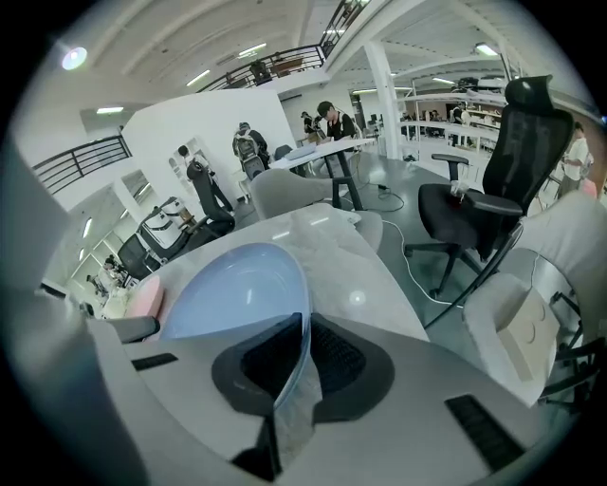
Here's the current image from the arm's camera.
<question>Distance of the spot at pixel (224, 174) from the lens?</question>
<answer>Maybe 2848mm.</answer>
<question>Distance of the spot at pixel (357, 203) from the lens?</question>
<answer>Maybe 771mm.</answer>
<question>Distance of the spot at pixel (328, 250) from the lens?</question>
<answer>Maybe 218mm.</answer>
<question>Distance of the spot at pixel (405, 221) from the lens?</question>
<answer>Maybe 1171mm.</answer>
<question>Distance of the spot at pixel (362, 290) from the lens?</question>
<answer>Maybe 156mm.</answer>
